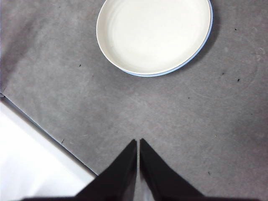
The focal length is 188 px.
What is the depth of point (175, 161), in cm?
29.4
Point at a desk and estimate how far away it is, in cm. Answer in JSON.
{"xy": [209, 126], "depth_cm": 29.0}
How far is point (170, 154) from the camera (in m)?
0.30
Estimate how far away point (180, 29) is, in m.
0.34
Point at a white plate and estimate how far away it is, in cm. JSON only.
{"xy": [154, 33], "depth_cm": 35.6}
